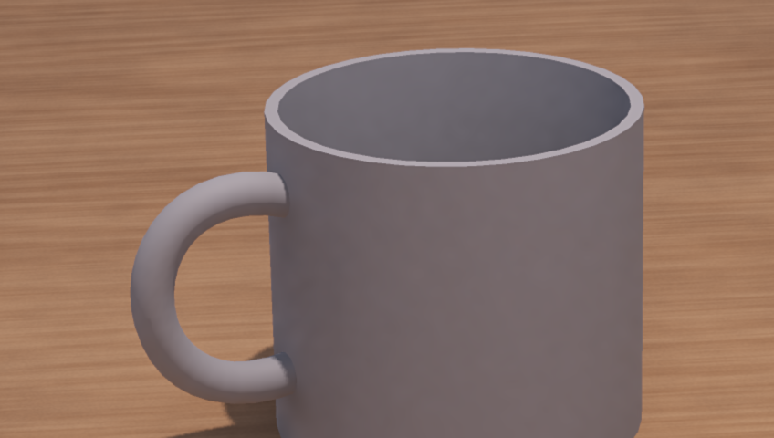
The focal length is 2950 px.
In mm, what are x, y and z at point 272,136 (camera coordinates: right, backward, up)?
(-26, -668, 19)

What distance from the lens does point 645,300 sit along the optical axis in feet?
2.532

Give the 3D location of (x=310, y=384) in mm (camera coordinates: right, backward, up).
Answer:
(-17, -674, -38)

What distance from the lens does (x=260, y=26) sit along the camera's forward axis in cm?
101.7

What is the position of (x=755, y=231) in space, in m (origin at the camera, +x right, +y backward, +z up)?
(0.102, -0.818, -0.003)

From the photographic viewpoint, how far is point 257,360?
2.229 ft

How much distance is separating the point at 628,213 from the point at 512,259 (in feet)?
0.115

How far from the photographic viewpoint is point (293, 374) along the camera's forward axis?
679mm

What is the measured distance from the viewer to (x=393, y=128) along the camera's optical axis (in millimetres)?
721

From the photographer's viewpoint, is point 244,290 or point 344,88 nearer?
point 344,88

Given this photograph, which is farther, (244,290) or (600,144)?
(244,290)

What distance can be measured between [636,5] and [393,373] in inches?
15.59

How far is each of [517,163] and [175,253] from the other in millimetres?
79

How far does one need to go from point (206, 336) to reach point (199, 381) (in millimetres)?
87

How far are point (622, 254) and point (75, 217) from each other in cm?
22.4

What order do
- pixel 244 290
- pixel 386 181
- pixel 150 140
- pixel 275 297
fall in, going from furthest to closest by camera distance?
1. pixel 150 140
2. pixel 244 290
3. pixel 275 297
4. pixel 386 181

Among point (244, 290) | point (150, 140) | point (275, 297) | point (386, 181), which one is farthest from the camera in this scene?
point (150, 140)

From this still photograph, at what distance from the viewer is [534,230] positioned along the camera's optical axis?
0.647 metres

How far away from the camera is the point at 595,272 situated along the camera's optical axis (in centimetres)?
66.0

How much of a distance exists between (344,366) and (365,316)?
15 millimetres

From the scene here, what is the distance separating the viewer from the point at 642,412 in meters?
0.705

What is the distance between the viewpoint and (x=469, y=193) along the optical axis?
2.101 feet
